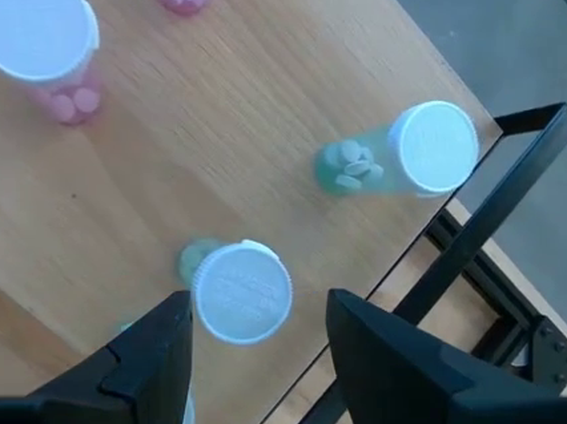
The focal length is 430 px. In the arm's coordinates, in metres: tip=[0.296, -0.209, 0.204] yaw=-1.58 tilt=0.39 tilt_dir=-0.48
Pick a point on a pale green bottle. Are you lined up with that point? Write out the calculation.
Pale green bottle: at (242, 289)
Spot straight below the gripper: (262, 303)
Gap right in the image ≈ -0.005 m
Gap up in the image ≈ 0.004 m
Image right, in the arm's axes = (cos(yaw), sin(yaw)) = (cos(-1.58), sin(-1.58)) = (-0.009, -1.000)
Image up, in the arm's axes = (-sin(yaw), cos(yaw)) = (1.000, -0.009)
Move = gap right × image right + gap up × image up = -0.005 × (-0.009, -1.000) + 0.004 × (1.000, -0.009) = (0.004, 0.005) m
Target = tip + move = (0.296, -0.209) + (0.004, 0.005) = (0.300, -0.204) m
Length of the move = √(0.004² + 0.005²) = 0.006 m
Lined up (within 0.02 m)? 0.006 < 0.02, so yes
